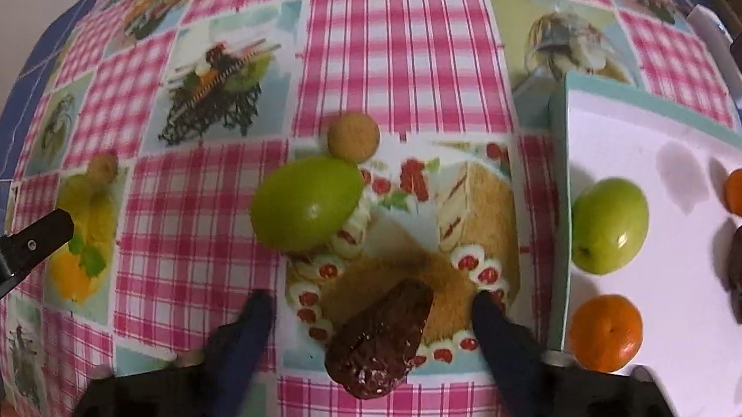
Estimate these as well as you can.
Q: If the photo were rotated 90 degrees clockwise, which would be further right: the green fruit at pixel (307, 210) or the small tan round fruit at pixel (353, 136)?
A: the small tan round fruit
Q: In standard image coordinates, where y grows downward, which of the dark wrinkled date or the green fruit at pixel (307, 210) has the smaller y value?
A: the green fruit
